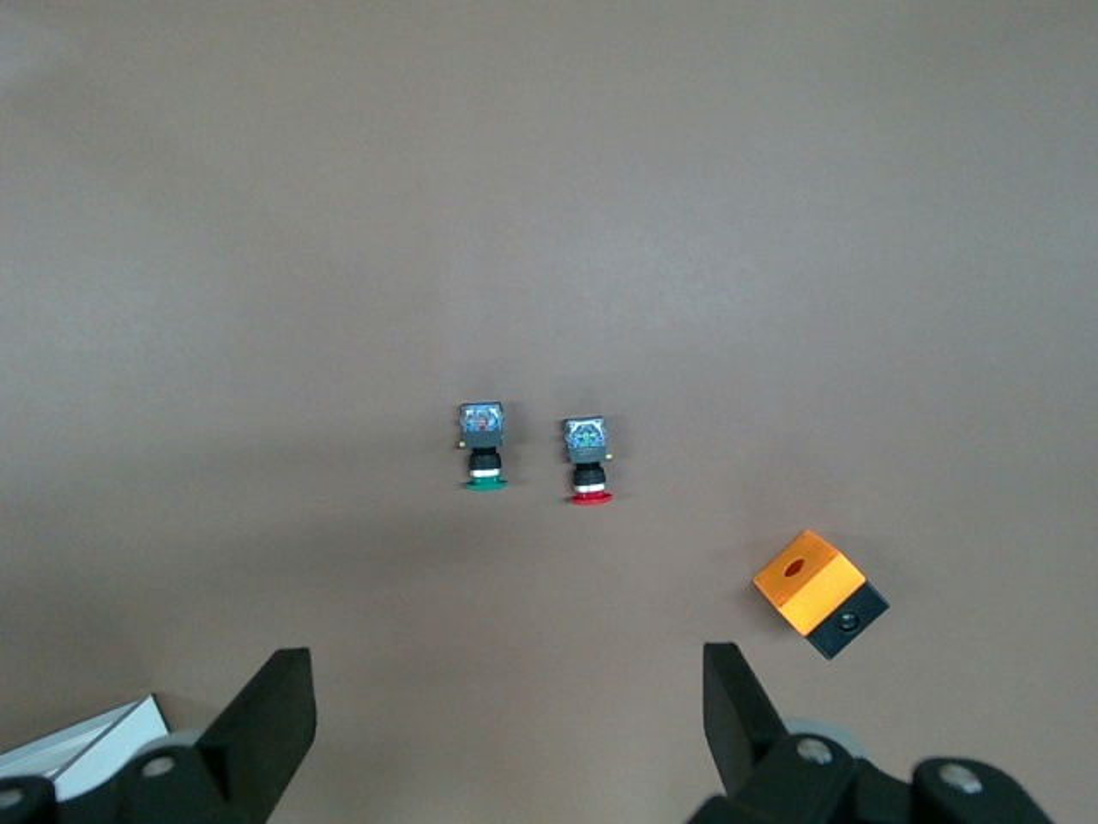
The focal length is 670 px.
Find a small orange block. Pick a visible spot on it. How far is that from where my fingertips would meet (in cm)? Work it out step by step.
Where the fingertips would meet: at (509, 656), depth ≈ 16.4 cm
Small orange block: at (810, 579), depth ≈ 54.9 cm
Forward = object depth − fingertip depth = 54.9 − 16.4 = 38.5 cm
Right of the fingertips ≈ 22.5 cm
Down from the fingertips ≈ 7.7 cm
Distance = √(forward² + right² + down²) = √(38.5² + 22.5² + 7.7²) = 45.3 cm
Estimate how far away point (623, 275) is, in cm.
59.4
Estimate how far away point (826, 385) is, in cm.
60.4
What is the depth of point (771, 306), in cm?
59.6
